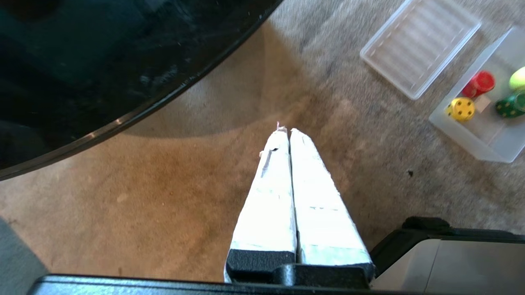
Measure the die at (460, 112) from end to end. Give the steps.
Physical span ≈ 5.5 cm
Opposite edges: (460, 97), (460, 121)
Span in pixels = 121 - 97 = 24 px
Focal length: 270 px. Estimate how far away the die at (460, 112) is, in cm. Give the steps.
Depth = focal length * physical span / span in pixels = 270 * 5.5 / 24 = 61.9 cm
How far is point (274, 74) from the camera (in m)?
0.676
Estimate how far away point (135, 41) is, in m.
0.218
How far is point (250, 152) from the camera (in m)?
0.658
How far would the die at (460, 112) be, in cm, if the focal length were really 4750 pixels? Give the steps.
Depth = focal length * physical span / span in pixels = 4750 * 5.5 / 24 = 1088.5 cm
